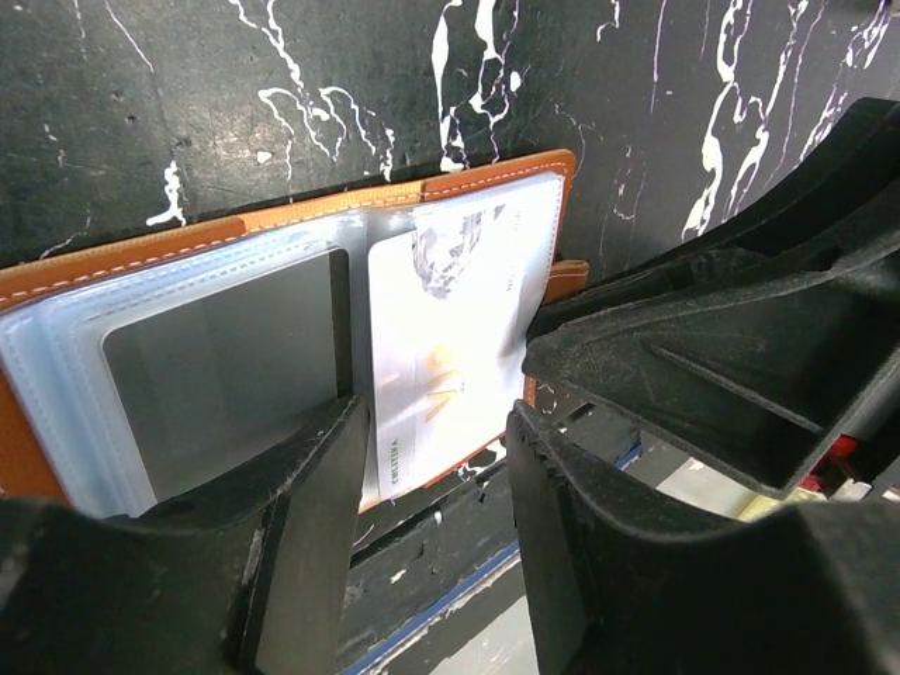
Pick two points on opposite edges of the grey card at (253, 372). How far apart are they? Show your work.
Physical size ~ 5.0 cm
Edges: (128, 418), (340, 341)
Apparent size = sqrt((340 - 128)**2 + (418 - 341)**2) = 226 px
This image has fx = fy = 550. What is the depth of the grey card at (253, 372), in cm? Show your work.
Distance from the camera = focal length * physical size / apparent size = 550 * 5.0 / 226 = 12.2 cm
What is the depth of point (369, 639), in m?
0.231
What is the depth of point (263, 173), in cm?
11.2
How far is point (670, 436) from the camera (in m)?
0.157
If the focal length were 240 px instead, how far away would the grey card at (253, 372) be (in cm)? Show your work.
Distance from the camera = focal length * physical size / apparent size = 240 * 5.0 / 226 = 5.3 cm
